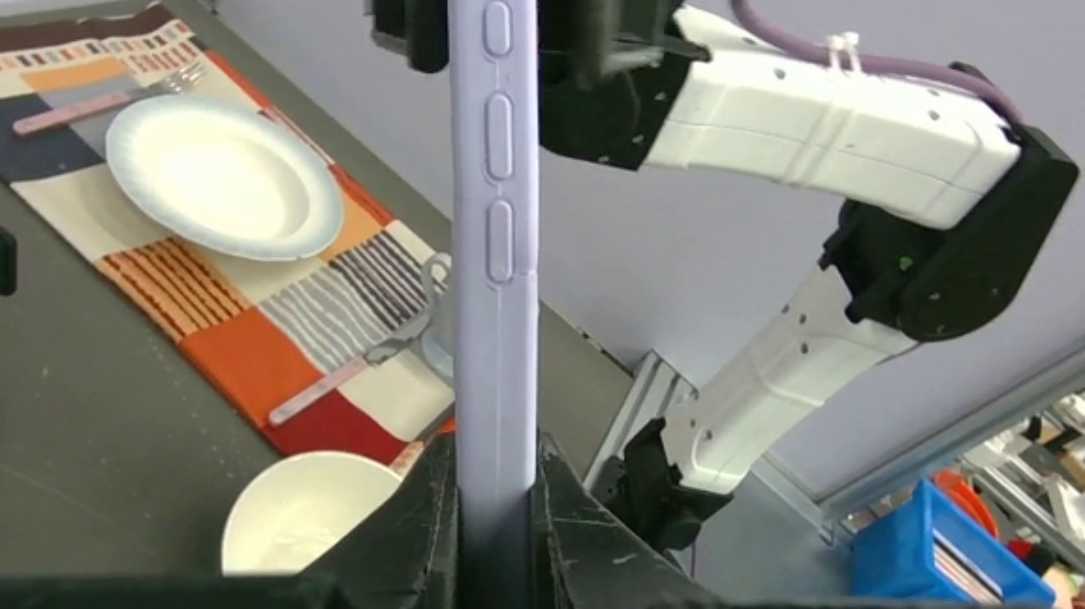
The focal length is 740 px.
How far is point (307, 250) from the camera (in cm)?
65.0
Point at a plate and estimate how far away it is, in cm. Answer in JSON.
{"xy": [222, 175], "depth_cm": 68.7}
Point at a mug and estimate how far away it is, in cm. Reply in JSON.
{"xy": [439, 335], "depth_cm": 69.9}
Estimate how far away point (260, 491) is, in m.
0.46
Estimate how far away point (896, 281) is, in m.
0.41
